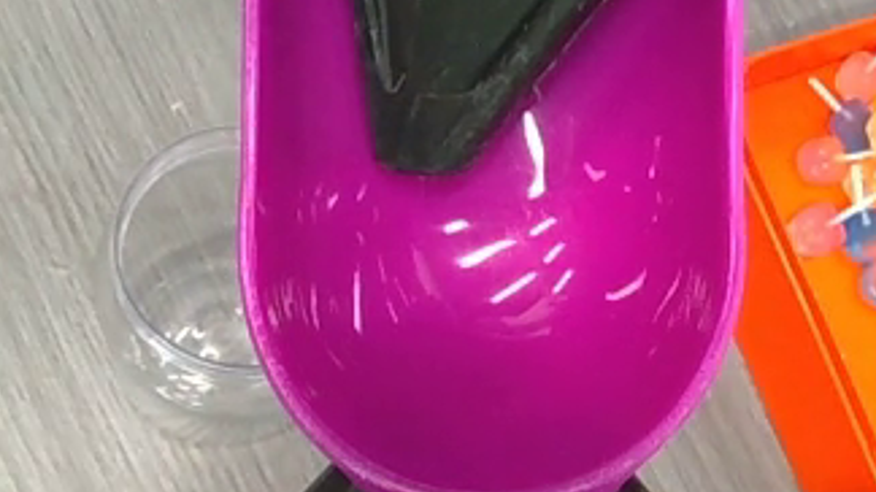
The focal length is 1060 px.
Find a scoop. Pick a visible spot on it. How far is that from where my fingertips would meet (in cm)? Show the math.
Where the fingertips would meet: pixel (489, 470), depth ≈ 14.9 cm
Scoop: pixel (490, 336), depth ≈ 14.1 cm
Ahead = object depth - fingertip depth = 14.1 - 14.9 = -0.8 cm
Right of the fingertips ≈ 0.0 cm
Down from the fingertips ≈ -1.9 cm
Distance = sqrt(ahead^2 + right^2 + down^2) = sqrt((-0.8)^2 + 0.0^2 + (-1.9)^2) = 2.1 cm
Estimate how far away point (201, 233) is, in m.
0.375
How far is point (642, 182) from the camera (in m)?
0.140
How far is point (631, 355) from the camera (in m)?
0.131
